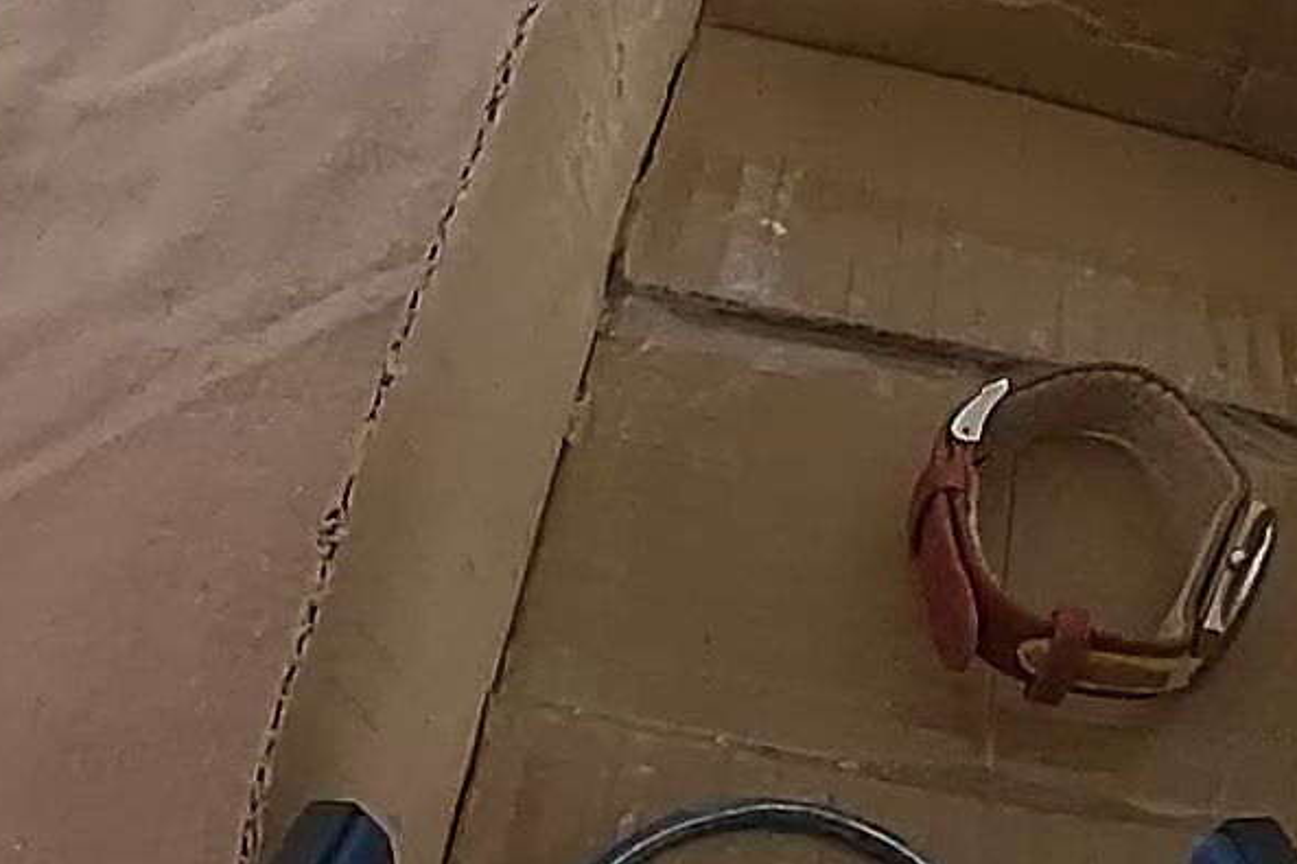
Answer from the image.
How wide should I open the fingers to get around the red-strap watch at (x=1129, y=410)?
59 millimeters.
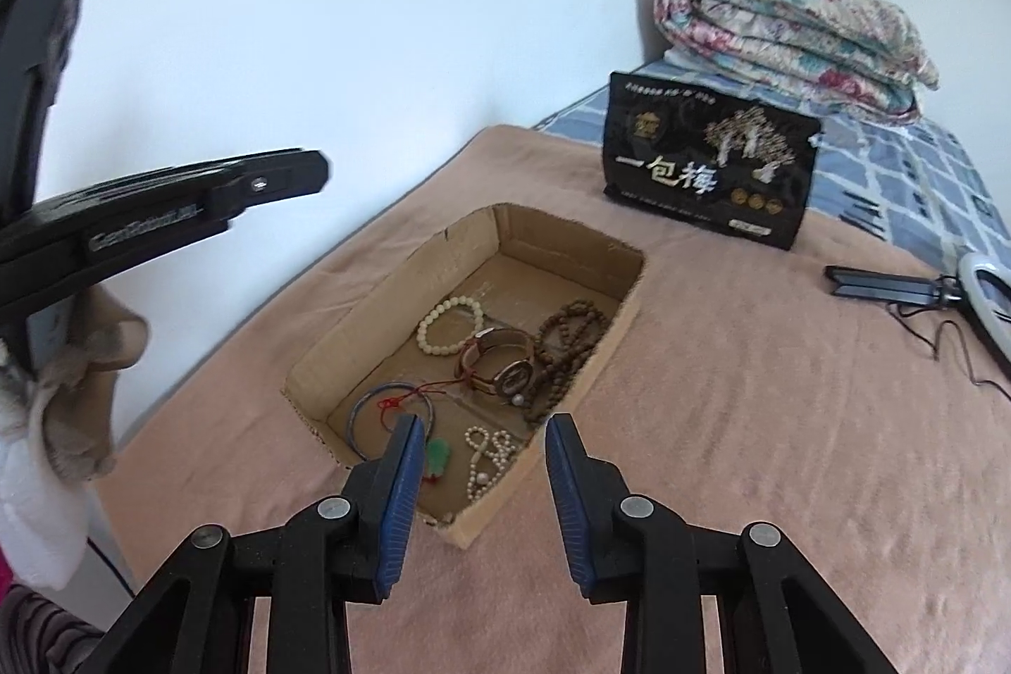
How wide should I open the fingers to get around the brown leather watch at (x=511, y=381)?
60 millimeters.
